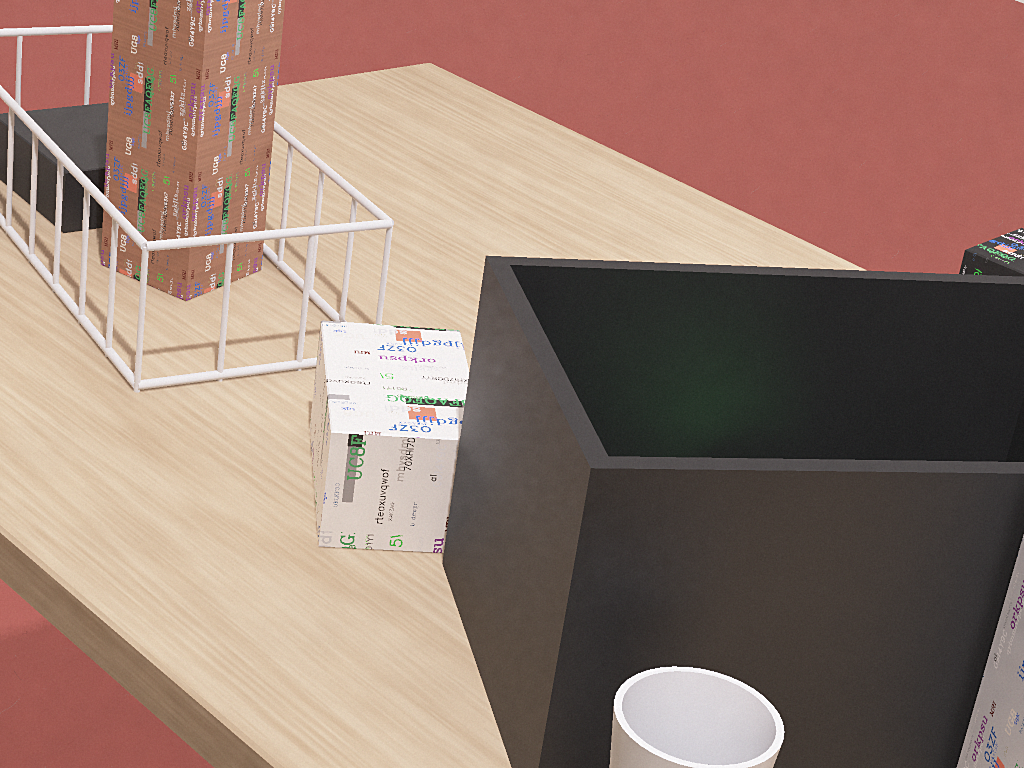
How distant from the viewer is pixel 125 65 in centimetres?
122.7

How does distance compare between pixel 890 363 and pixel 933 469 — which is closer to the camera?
pixel 933 469

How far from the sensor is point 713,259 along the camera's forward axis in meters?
1.441

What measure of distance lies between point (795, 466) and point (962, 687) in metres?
0.144

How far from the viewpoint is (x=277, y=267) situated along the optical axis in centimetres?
132.3

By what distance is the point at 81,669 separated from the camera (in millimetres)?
2421

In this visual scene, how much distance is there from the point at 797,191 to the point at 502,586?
342.6 cm

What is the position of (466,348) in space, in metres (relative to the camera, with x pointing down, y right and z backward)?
(-0.022, -0.028, -1.256)

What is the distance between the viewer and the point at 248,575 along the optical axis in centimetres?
99.4

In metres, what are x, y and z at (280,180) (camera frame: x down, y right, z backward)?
(-0.146, -0.166, -1.463)

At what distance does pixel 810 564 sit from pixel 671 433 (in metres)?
0.196

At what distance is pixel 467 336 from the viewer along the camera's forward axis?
1.272m

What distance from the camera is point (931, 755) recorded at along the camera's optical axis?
88.7 cm

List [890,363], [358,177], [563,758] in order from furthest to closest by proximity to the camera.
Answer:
[358,177] → [890,363] → [563,758]

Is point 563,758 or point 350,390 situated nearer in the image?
point 563,758

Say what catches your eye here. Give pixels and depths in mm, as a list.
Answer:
- box (386,434): 1001 mm

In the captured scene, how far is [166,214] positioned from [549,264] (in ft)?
1.230

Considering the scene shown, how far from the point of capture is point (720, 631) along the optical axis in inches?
32.70
